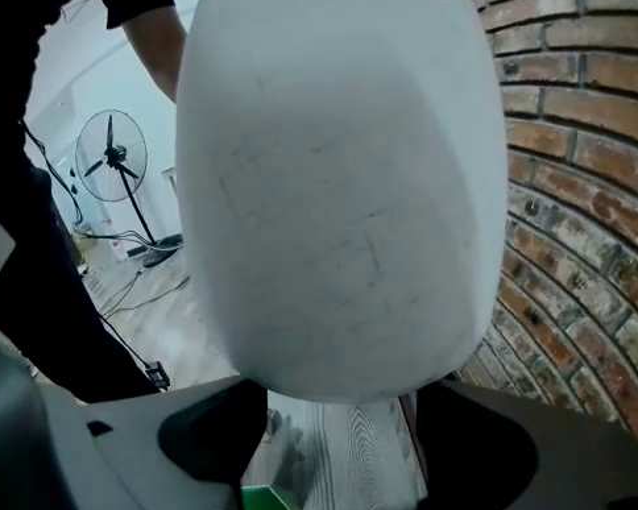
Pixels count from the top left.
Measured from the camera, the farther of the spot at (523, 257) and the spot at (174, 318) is the spot at (174, 318).
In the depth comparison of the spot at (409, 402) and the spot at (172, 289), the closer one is the spot at (409, 402).
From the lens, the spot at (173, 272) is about 152.4 centimetres away.
